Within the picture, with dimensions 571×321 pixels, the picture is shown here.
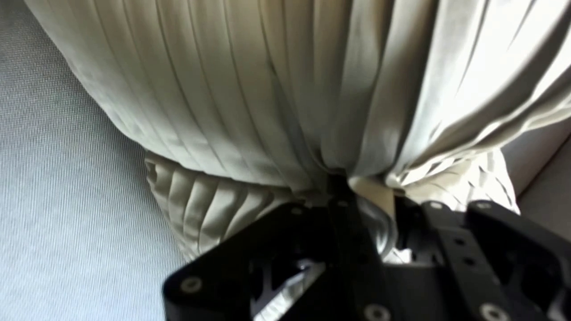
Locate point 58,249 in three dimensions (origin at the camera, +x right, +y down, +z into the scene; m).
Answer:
(-0.177, 0.068, 0.252)

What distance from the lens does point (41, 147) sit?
8.95 inches

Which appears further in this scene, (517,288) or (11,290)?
(11,290)

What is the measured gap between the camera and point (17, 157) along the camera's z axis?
0.22 metres

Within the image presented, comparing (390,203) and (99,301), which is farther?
(99,301)

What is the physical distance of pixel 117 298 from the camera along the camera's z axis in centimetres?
28.6

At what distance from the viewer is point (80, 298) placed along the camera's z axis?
0.892 ft

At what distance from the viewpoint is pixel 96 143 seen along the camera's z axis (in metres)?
0.24

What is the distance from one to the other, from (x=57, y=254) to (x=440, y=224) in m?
0.28

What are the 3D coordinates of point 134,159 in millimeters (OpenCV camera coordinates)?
(-120, -1, 256)

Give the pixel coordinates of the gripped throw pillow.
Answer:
(232, 89)

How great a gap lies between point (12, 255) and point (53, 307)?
0.06 metres

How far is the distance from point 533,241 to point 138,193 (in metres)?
0.26

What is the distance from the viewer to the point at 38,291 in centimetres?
25.6

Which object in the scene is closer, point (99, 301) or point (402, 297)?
point (402, 297)

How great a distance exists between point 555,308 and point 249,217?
12.3 centimetres

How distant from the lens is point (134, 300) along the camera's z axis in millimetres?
292

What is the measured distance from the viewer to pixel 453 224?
11.2cm
